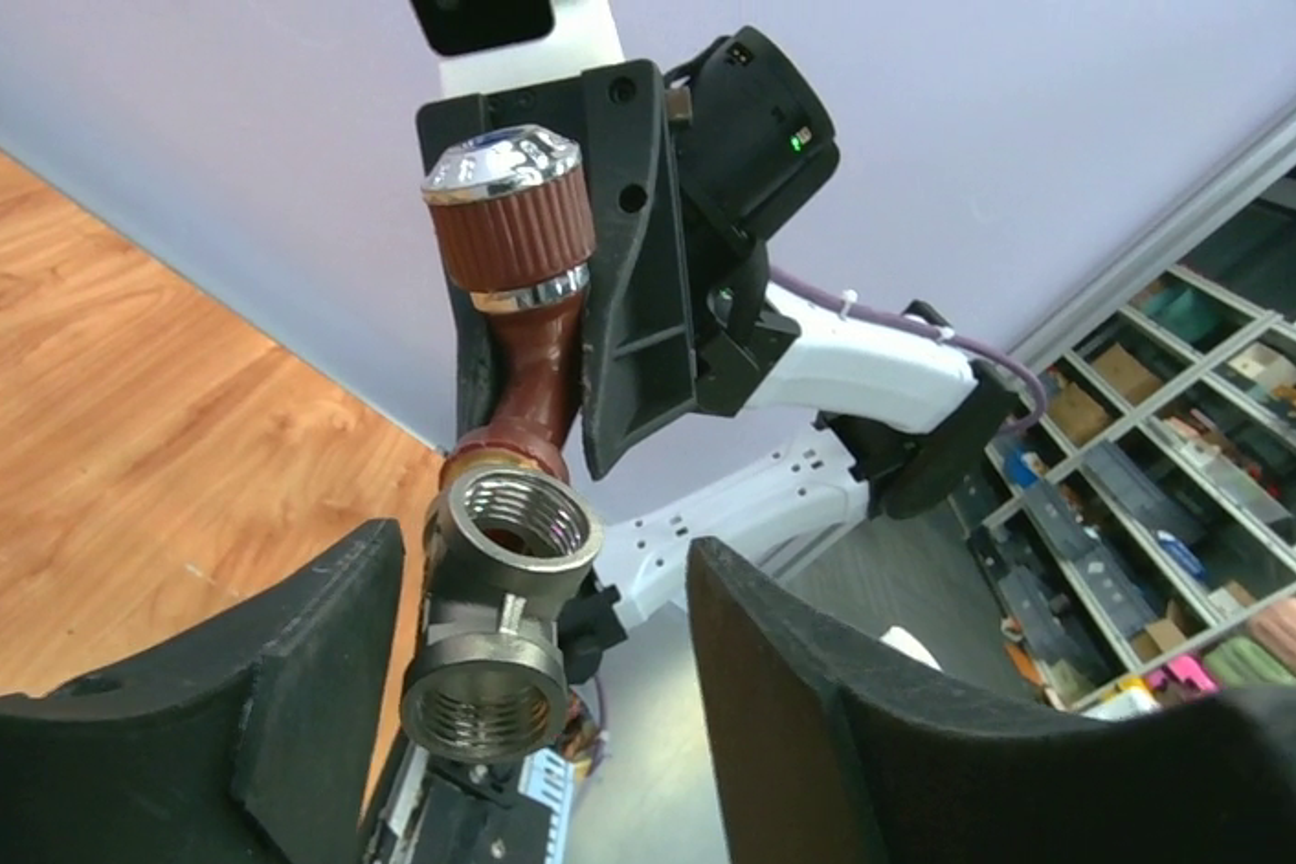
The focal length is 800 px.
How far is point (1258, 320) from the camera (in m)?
4.12
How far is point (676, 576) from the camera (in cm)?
55.7
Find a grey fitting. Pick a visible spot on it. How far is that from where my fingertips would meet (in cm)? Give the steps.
Where the fingertips would meet: at (542, 547), depth ≈ 14.9 cm
Grey fitting: at (496, 637), depth ≈ 11.7 cm
Ahead = object depth − fingertip depth = 11.7 − 14.9 = -3.2 cm
Right of the fingertips ≈ -0.7 cm
Down from the fingertips ≈ 1.0 cm
Straight-line distance = √(ahead² + right² + down²) = √((-3.2)² + (-0.7)² + 1.0²) = 3.4 cm
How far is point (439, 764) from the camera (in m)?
0.55
